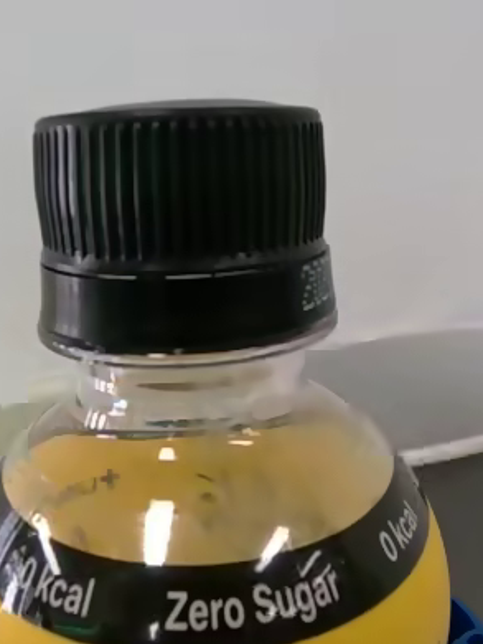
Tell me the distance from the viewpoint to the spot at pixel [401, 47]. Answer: 35.5 cm
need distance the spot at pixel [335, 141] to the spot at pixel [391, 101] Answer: 3.6 cm
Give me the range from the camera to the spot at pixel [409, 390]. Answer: 36.3 cm
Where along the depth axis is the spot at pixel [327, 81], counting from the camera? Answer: 36.6 cm
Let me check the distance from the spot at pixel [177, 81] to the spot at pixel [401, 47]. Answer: 12.6 cm
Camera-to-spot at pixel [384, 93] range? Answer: 36.1 cm
